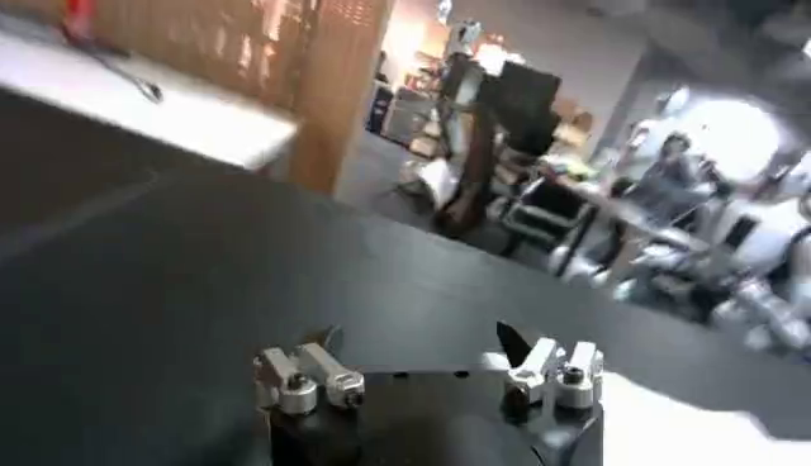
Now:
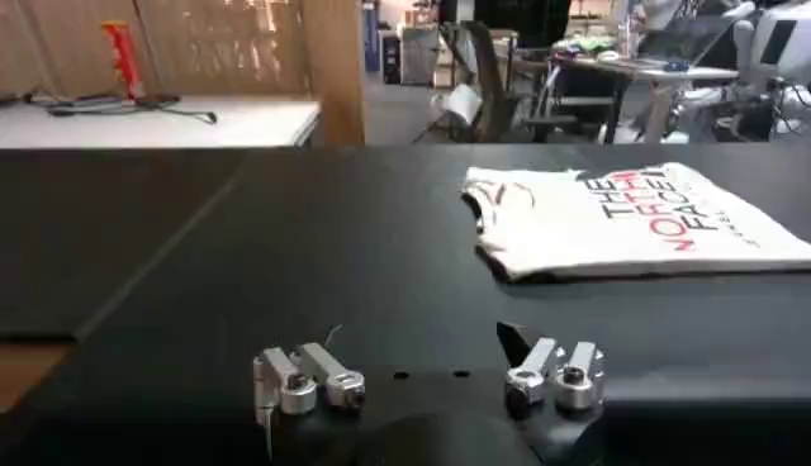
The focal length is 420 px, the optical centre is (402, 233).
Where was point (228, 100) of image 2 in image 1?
[192, 83]
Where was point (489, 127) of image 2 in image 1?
[465, 215]
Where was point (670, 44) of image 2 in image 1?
[648, 199]
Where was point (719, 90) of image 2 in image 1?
[676, 254]
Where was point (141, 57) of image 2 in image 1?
out of view
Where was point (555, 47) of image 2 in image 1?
[540, 159]
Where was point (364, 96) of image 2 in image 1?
[350, 138]
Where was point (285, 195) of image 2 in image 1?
[197, 250]
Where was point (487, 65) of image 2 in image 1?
[483, 157]
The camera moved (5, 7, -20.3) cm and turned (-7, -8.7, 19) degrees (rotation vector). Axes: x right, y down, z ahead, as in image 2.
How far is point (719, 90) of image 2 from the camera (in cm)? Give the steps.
Match in image 1: (676, 254)
Lens distortion: small
Without the rotation = (676, 254) rotated by (7, 8.7, -19) degrees = (764, 88)
Parallax in x = 764 - 719 = 45 px
Pixels from centre = 764 - 402 = 362 px
Depth = (focal length * move right - pixels from centre * move ahead) / parallax = (420 * 5 - 362 * (-20.3)) / 45 = (2100 - (-7348.6)) / 45 = 9448.6 / 45 = 210.0 cm
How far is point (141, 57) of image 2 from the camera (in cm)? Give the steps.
Match in image 1: out of view, so can't triangulate
Depth by eye ≈ 141.8 cm
